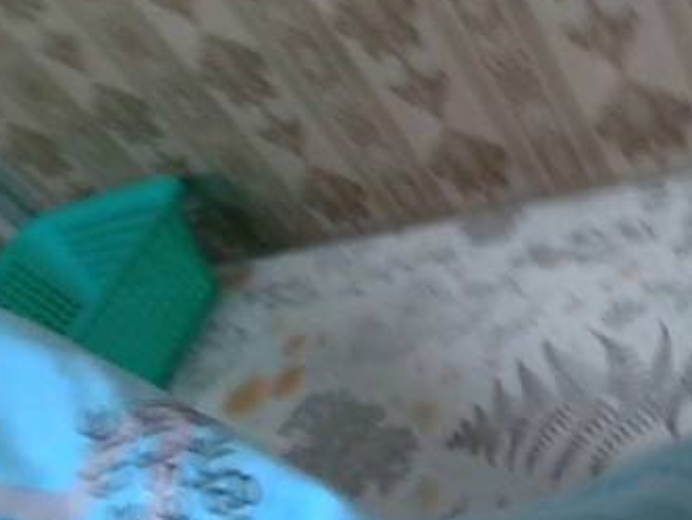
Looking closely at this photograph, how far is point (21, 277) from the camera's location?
851 millimetres

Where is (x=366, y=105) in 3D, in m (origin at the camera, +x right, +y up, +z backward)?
(0.017, 0.117, -0.624)

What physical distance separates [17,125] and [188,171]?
17.7 centimetres

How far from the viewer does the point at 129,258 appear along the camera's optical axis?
0.666m

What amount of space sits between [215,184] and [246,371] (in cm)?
19.9

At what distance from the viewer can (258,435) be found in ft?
1.919

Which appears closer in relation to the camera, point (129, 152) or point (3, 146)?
point (129, 152)

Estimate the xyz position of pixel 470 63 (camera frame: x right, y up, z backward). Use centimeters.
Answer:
(8.6, 13.5, -55.8)

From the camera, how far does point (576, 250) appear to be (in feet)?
1.708

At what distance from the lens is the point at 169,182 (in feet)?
2.368

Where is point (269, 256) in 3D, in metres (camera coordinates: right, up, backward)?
(-0.069, 0.002, -0.762)

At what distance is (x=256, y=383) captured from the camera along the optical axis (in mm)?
630

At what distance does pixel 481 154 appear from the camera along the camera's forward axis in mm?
615

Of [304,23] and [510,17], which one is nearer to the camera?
[510,17]

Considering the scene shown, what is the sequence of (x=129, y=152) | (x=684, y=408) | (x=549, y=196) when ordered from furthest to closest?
(x=129, y=152)
(x=549, y=196)
(x=684, y=408)

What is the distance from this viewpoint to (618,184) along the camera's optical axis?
0.564 m

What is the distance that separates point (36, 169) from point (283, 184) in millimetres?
286

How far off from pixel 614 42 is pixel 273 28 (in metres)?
0.244

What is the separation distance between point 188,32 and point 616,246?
1.174ft

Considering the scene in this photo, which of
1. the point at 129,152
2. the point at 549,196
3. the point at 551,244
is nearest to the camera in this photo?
the point at 551,244

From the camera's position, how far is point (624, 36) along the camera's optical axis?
496 mm

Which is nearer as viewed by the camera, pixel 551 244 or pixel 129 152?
pixel 551 244

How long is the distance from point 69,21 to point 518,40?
1.198ft
